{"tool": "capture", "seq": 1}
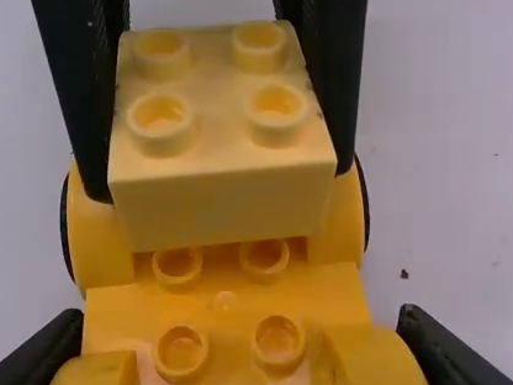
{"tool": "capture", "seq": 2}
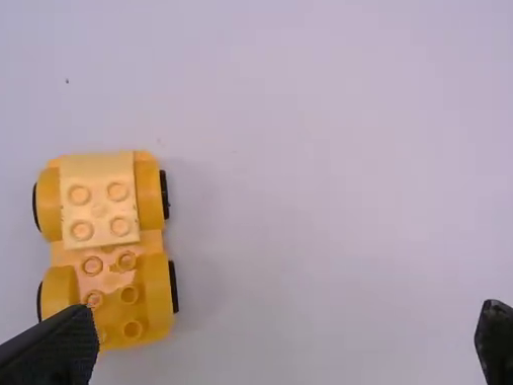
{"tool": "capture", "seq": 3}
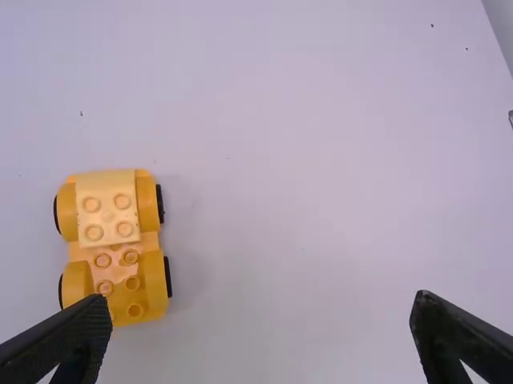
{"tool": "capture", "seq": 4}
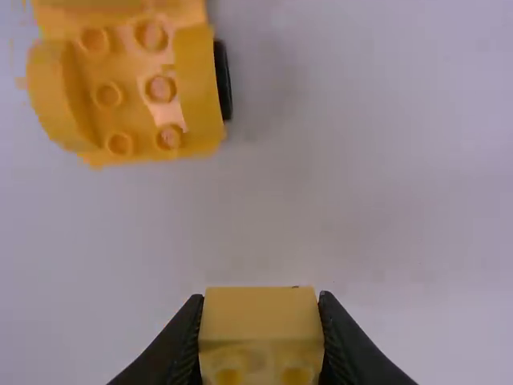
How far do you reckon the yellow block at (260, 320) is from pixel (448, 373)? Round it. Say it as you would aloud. Sixteen centimetres.
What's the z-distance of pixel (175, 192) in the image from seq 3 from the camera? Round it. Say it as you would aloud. Twenty-three centimetres.
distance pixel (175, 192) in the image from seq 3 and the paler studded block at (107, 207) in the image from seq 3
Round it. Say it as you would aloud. Six centimetres.
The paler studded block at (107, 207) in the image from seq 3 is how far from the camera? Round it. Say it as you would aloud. Eighteen centimetres.
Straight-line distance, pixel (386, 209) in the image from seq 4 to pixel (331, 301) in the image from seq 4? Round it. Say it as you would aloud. Seven centimetres.
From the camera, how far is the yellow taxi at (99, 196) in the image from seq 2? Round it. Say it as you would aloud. Eighteen centimetres.
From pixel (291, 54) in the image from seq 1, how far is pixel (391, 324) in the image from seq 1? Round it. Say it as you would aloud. Six centimetres.
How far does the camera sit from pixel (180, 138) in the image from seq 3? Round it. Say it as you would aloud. Twenty-three centimetres.
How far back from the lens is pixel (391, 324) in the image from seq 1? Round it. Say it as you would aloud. Eleven centimetres.
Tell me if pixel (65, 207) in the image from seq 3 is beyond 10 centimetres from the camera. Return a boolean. True
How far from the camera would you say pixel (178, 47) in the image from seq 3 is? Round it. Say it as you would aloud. Twenty-five centimetres.
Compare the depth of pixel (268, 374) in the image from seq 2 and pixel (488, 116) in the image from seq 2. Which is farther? Pixel (488, 116) in the image from seq 2.
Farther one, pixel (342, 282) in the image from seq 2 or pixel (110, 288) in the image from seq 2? Pixel (342, 282) in the image from seq 2.
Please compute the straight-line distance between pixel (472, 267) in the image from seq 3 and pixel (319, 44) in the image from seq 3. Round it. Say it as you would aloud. Twenty-five centimetres.
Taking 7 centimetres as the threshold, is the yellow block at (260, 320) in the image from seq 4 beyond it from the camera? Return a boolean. True
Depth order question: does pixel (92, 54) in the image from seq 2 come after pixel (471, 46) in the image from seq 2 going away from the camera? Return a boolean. False
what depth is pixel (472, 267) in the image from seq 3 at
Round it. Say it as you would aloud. Twenty-nine centimetres.
